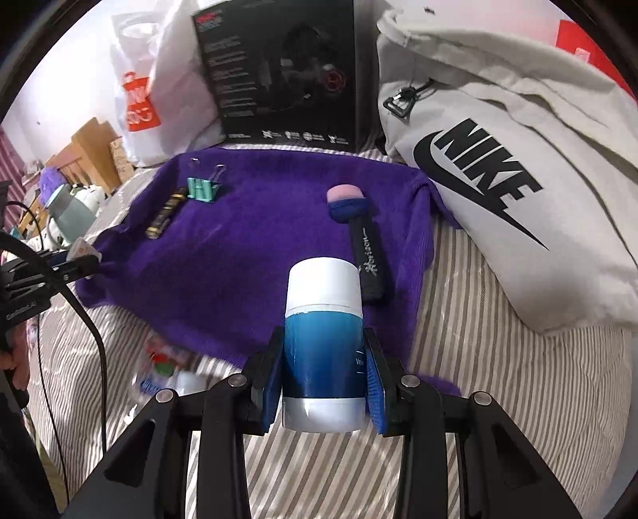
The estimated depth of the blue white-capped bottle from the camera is 3.6 inches.
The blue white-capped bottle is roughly 1.3 inches across.
